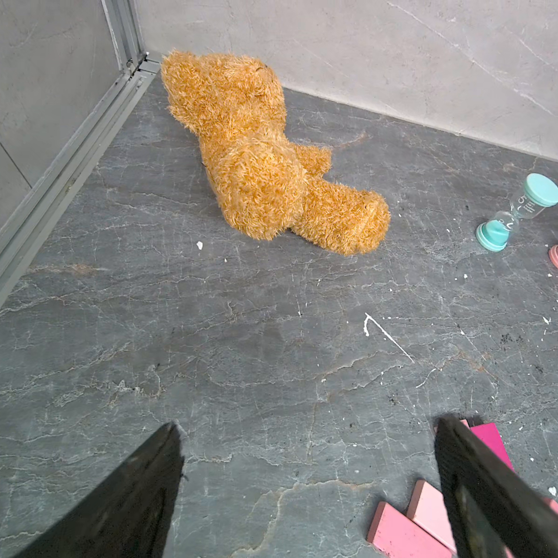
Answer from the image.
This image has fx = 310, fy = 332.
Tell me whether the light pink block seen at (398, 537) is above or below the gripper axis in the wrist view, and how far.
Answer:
20 centimetres down.
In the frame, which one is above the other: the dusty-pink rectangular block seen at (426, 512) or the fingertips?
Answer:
The fingertips.
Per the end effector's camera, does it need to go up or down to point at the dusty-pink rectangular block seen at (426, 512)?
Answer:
Down.
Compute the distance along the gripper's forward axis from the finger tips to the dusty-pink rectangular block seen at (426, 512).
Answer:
8 centimetres.
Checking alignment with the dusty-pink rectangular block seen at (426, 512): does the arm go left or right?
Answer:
Right.
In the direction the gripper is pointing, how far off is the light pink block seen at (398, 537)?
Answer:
7 centimetres.
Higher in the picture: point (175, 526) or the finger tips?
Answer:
The finger tips.
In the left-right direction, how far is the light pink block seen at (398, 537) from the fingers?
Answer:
7 centimetres to the right.
